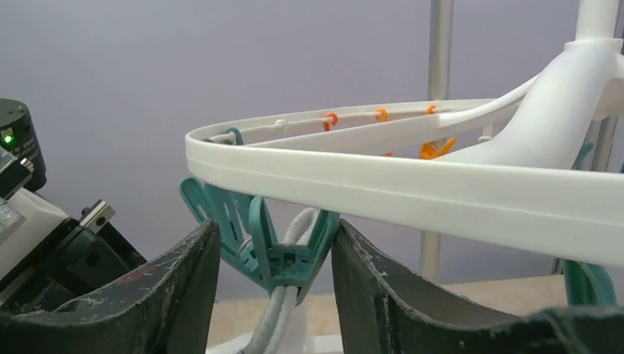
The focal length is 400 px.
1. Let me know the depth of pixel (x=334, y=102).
Somewhere near 61.0 cm.
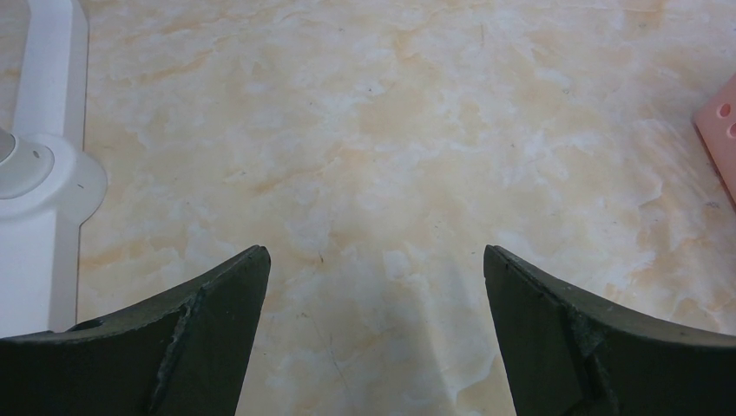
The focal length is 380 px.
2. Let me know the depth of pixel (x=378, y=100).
Somewhere near 25.6 cm.
